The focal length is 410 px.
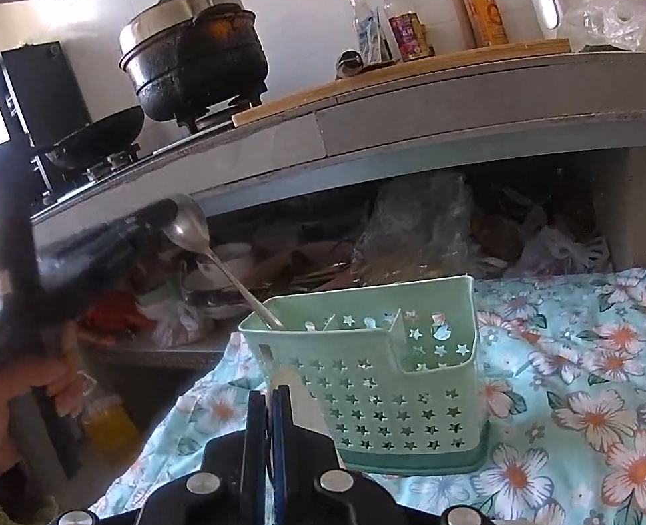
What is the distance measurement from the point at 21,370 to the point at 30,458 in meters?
0.063

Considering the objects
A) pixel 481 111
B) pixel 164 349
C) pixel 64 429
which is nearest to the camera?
pixel 64 429

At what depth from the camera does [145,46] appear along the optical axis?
24.26 inches

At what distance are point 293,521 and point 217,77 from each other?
28.84 inches

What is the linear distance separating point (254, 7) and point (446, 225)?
0.775m

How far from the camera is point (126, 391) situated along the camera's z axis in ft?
3.439

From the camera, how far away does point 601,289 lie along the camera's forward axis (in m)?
0.440

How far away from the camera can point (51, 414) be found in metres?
0.189

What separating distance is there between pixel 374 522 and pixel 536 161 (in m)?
0.777

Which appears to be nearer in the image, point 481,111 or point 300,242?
point 481,111

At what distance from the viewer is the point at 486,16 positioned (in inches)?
28.32

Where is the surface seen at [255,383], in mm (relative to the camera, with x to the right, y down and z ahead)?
(-77, 140, 458)

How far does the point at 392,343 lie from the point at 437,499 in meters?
0.133

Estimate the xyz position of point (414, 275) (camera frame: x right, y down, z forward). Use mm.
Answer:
(155, 19, 680)

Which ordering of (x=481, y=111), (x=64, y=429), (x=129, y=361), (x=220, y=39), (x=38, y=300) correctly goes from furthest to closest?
1. (x=129, y=361)
2. (x=220, y=39)
3. (x=481, y=111)
4. (x=64, y=429)
5. (x=38, y=300)

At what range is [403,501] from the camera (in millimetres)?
274

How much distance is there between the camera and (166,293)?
1012 millimetres

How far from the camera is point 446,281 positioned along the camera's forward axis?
0.948 ft

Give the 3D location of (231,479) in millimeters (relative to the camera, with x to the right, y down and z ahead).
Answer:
(-19, 47, 78)

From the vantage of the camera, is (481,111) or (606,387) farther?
(481,111)

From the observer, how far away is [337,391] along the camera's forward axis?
0.966ft

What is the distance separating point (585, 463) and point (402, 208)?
1.688 feet

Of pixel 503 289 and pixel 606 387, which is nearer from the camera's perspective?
pixel 606 387
